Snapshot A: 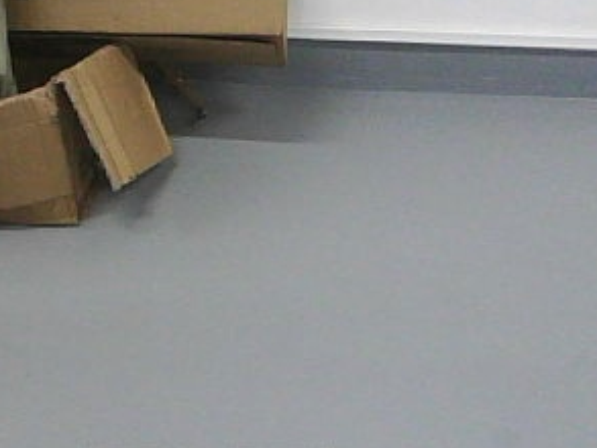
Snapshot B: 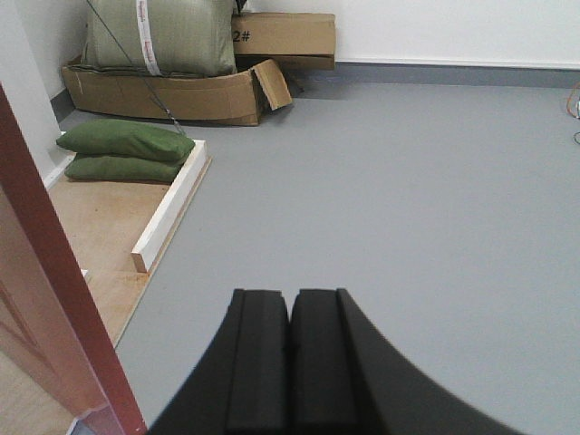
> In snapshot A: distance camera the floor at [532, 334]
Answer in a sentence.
The floor at [532, 334] appears at a camera distance of 1.5 m.
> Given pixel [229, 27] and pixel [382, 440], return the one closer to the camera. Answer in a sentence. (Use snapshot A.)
From the camera's viewpoint, the closer of pixel [229, 27] and pixel [382, 440] is pixel [382, 440].
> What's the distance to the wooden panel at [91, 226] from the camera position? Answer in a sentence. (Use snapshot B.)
The range from the camera to the wooden panel at [91, 226] is 1.6 m.
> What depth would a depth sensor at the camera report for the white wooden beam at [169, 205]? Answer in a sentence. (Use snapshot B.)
The white wooden beam at [169, 205] lies at roughly 1.5 m from the camera.
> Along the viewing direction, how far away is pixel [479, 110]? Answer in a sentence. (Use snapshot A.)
The estimated depth of pixel [479, 110] from the camera is 2.1 m.
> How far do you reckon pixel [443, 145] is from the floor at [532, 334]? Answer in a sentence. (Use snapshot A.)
Pixel [443, 145] and the floor at [532, 334] are 0.6 m apart.
